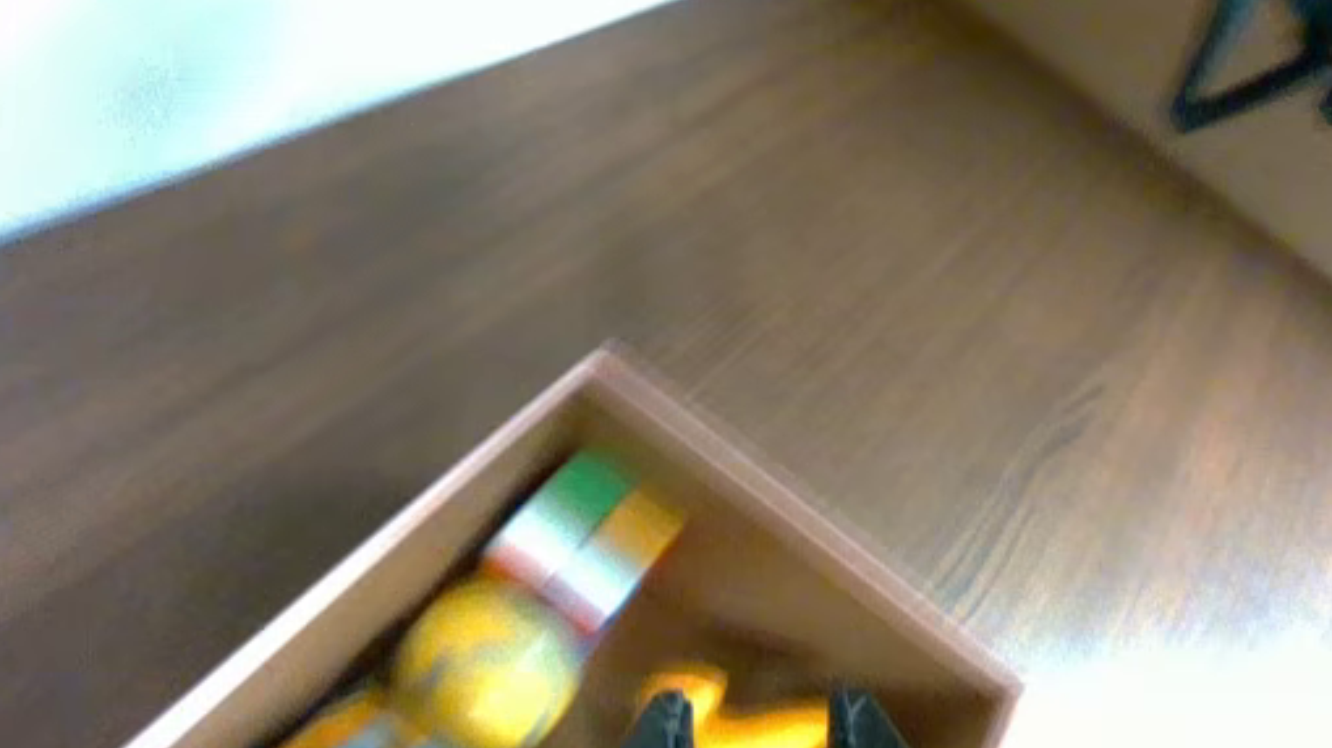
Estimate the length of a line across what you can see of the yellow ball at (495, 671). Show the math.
Actual size ~ 5.5 cm
Opposite edges: (421, 618), (559, 717)
Size in the image = sqrt((559 - 421)**2 + (717 - 618)**2) = 170 px
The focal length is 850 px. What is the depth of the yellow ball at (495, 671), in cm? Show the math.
Depth = focal length * actual size / size in the image = 850 * 5.5 / 170 = 27.5 cm
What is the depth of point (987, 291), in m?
0.575
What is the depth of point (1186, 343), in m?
0.629
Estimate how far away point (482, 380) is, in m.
0.393
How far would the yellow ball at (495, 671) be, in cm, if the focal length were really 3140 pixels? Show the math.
Depth = focal length * actual size / size in the image = 3140 * 5.5 / 170 = 101.6 cm
